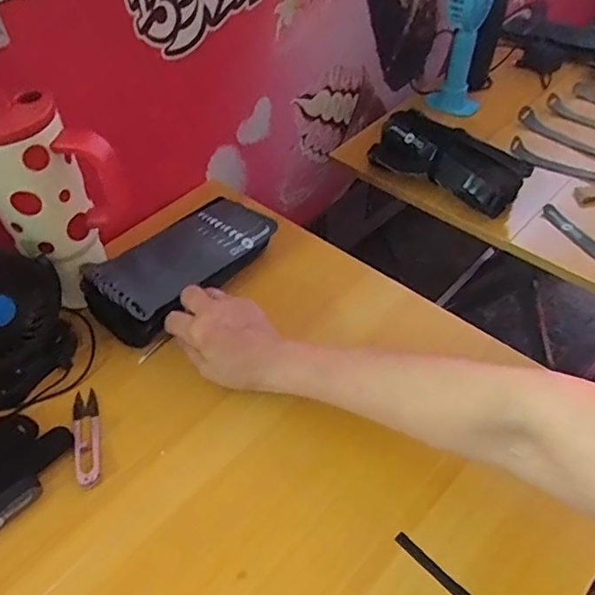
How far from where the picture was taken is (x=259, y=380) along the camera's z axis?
18.96 inches

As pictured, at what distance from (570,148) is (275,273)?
0.56 metres

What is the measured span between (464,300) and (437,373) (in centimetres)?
93.9

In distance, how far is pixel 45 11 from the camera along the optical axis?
1.600 ft

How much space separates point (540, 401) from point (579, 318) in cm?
111.1

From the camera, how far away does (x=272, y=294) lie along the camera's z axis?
58.3cm

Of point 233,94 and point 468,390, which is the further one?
point 233,94

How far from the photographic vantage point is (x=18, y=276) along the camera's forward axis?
48.7 cm

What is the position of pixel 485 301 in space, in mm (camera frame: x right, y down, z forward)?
(431, 13, 1264)

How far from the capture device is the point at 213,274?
1.897 feet

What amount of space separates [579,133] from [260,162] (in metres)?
0.51

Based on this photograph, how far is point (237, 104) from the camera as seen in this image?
2.372ft

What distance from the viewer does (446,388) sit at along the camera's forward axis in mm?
395

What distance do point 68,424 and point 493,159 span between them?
608 millimetres

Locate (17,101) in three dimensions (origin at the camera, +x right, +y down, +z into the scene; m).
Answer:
(-0.236, -0.163, 0.458)

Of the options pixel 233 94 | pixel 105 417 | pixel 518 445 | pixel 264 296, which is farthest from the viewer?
pixel 233 94

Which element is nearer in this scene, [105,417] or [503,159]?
[105,417]

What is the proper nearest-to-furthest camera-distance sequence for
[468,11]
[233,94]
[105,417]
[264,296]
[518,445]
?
[518,445] < [105,417] < [264,296] < [233,94] < [468,11]

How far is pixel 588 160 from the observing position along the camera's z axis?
2.756ft

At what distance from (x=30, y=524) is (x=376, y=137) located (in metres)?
0.64

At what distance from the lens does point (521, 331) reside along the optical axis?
1.27 metres

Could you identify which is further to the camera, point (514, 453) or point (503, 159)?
point (503, 159)

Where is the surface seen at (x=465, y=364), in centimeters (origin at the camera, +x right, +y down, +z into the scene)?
(12.1, 4.9, 39.3)
